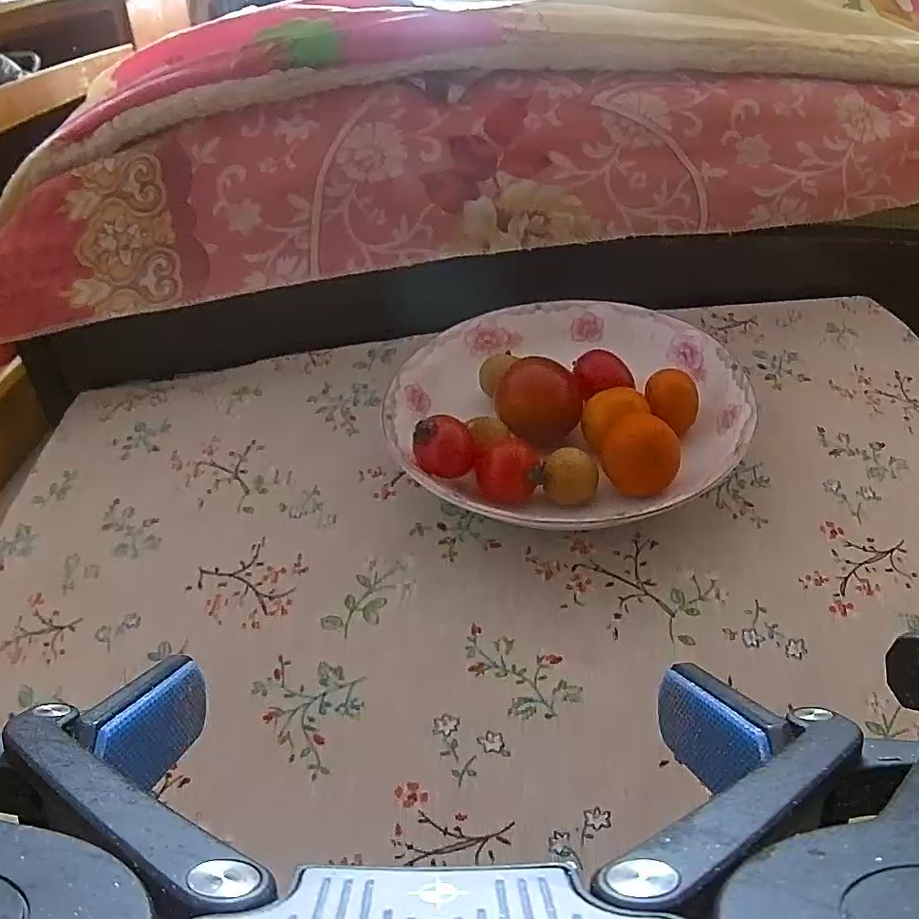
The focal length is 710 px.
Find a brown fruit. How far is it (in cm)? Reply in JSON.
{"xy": [535, 393], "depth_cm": 32.6}
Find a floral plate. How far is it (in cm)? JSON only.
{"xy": [436, 380], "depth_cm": 37.3}
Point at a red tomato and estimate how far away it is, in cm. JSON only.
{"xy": [440, 440], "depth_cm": 30.1}
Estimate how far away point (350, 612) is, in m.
0.29
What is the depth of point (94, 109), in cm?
38.1
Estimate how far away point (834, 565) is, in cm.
27.0
